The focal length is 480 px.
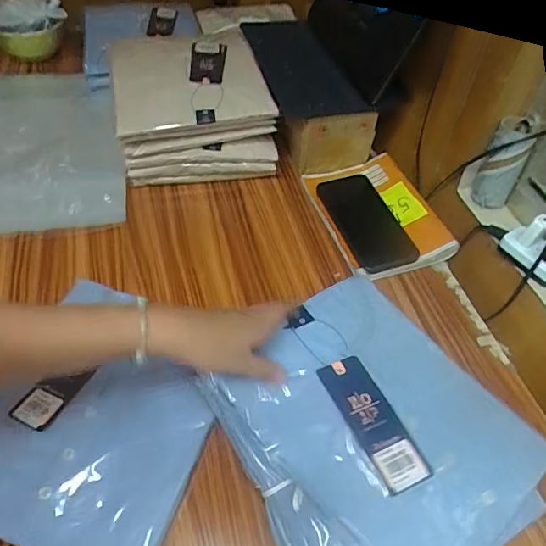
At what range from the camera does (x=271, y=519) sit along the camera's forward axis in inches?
15.61

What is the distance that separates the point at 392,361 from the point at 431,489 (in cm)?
11.7

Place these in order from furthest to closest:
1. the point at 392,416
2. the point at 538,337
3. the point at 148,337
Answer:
1. the point at 538,337
2. the point at 392,416
3. the point at 148,337

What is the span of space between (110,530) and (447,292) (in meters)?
0.449

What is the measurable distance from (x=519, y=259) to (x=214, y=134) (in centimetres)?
41.2

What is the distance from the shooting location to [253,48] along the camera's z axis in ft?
2.400

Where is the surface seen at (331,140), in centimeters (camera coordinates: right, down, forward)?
(8.3, -19.0, 69.1)

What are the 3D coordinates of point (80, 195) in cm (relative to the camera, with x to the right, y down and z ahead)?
(-27.1, -11.0, 68.1)

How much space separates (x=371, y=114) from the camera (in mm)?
671

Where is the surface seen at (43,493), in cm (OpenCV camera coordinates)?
(-19.0, 18.3, 39.9)

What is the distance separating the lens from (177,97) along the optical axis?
670 millimetres

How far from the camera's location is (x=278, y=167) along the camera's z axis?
28.40 inches

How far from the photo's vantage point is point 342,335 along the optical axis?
47.0 cm

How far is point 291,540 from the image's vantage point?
1.256 feet

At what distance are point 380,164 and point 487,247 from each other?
0.708 feet

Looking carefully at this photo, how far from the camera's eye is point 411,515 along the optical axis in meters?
0.359

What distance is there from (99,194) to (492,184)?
52.5cm

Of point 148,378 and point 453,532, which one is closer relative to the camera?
point 453,532

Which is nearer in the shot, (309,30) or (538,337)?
(538,337)

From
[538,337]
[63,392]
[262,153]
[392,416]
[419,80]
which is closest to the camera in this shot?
[392,416]

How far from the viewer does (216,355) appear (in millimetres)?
393

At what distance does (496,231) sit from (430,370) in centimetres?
21.1

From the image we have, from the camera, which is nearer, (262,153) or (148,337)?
(148,337)
